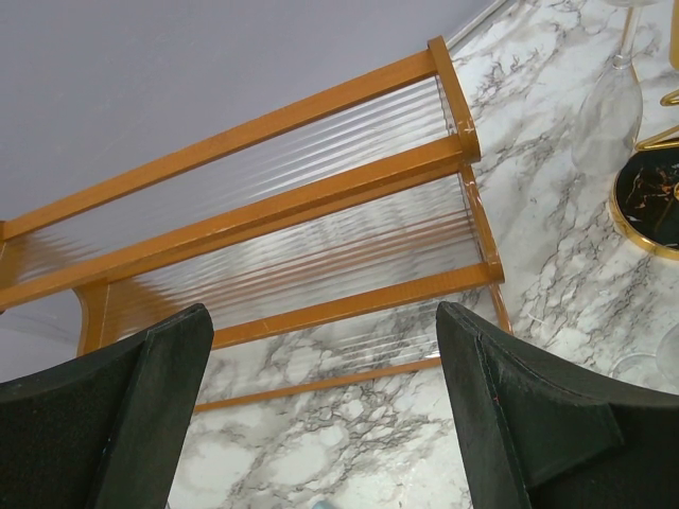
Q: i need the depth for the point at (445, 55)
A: About 29.4 cm from the camera.
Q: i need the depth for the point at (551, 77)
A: About 60.6 cm from the camera.
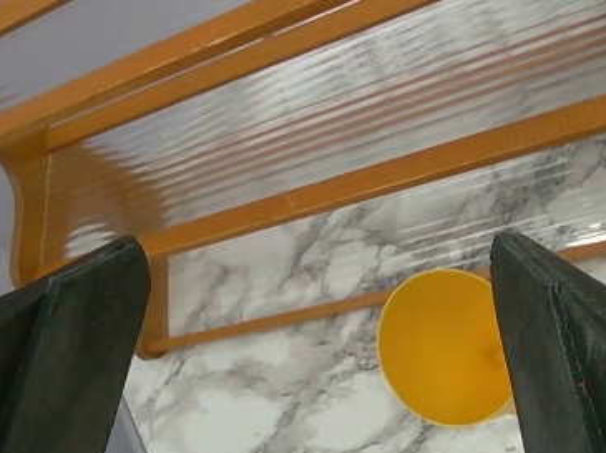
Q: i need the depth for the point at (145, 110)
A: About 54.9 cm from the camera.
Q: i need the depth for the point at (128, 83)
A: About 35.7 cm from the camera.
